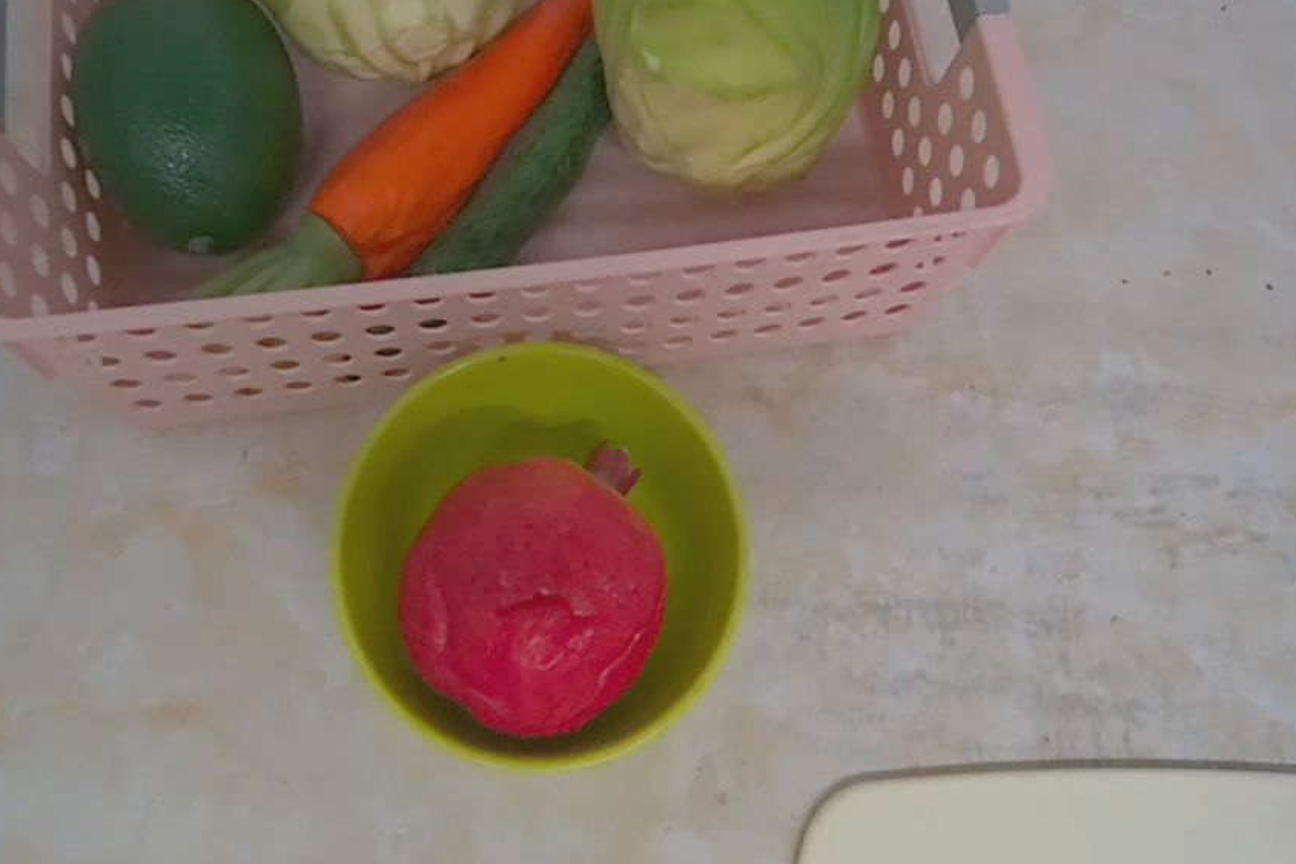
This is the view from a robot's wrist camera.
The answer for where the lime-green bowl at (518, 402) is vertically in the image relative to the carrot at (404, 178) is down.
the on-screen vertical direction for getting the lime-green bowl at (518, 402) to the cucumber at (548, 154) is up
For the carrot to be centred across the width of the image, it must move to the right.
